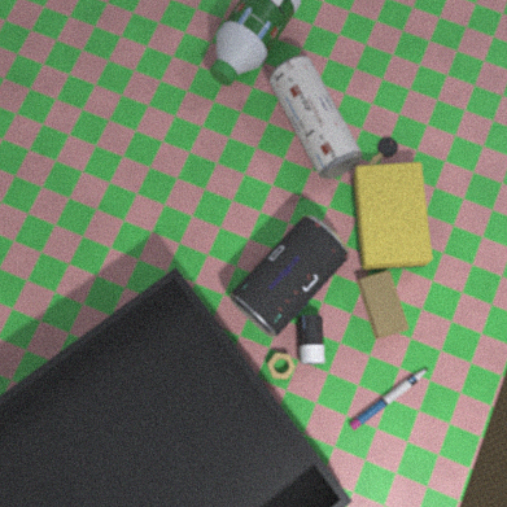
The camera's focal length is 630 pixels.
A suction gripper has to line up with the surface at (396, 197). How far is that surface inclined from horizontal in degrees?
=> 0°
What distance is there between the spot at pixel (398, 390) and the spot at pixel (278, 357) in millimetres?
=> 132 millimetres
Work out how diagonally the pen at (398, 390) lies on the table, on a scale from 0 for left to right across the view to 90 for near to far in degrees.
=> 36°
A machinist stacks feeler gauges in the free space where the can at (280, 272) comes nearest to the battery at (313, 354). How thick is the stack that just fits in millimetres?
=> 5 millimetres
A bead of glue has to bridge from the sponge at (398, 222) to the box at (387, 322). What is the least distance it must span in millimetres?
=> 5 millimetres
